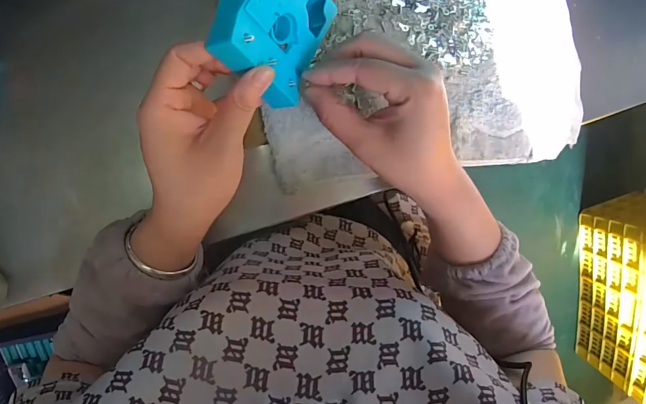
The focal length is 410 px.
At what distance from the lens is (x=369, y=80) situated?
0.244 m

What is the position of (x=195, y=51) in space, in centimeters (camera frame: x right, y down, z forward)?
(-7.3, -9.1, 22.3)

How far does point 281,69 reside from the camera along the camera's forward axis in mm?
258

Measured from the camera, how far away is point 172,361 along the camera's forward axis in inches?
8.46

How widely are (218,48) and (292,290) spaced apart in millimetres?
162

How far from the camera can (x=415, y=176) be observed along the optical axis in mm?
266

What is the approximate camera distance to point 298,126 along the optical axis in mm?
354

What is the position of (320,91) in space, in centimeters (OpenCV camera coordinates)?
(0.0, -7.2, 25.9)

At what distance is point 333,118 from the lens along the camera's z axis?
0.260 meters

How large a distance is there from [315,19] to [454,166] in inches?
5.66

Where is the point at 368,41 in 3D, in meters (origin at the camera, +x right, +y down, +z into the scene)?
(0.033, -0.106, 0.254)

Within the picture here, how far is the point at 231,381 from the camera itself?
0.221m

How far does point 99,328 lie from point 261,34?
0.250m

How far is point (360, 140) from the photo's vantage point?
25.8cm

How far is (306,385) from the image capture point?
0.741 feet

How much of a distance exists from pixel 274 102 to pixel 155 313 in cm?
17.6

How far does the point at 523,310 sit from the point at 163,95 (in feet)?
1.047

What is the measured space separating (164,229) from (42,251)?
0.239 m
